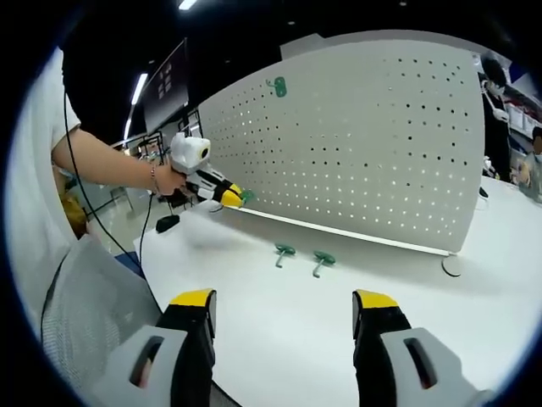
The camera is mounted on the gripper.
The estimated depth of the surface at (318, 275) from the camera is 27.6 cm.
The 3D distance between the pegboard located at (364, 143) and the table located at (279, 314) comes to 29.6 cm.
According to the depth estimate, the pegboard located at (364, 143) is 26.2 cm from the camera.
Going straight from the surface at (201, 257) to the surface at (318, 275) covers 25.6 cm.
